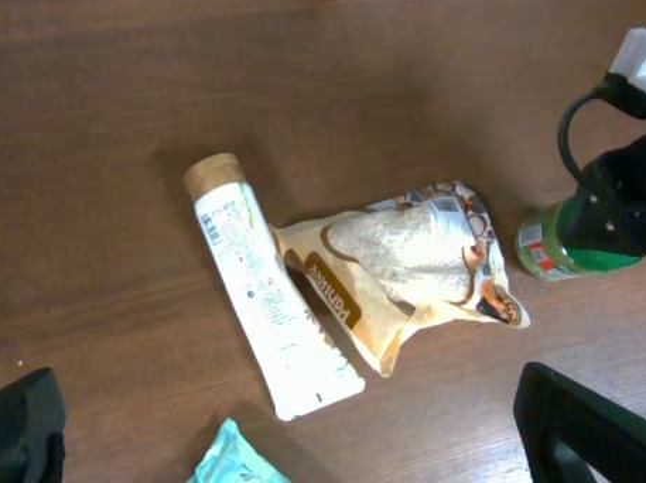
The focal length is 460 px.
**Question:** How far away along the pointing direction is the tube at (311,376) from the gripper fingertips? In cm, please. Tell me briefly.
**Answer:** Approximately 18.4 cm.

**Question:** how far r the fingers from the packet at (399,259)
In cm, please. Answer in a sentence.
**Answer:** I estimate 30.4 cm.

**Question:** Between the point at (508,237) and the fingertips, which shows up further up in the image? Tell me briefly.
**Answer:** In the image, the point at (508,237) appears further up.

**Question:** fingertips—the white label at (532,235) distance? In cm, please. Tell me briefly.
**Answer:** Around 37.8 cm, I'd say.

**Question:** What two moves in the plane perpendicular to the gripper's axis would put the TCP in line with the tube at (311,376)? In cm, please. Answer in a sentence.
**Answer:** Go 1.4 cm right and 17.2 cm down.

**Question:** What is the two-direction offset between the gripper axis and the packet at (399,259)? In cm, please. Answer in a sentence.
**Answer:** Move 9.0 cm right and 12.0 cm down.

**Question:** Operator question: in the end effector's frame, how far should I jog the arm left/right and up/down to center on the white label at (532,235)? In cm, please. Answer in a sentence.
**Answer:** Go 21.3 cm right and 11.1 cm down.

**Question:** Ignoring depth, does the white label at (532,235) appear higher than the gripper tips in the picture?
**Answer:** Yes.

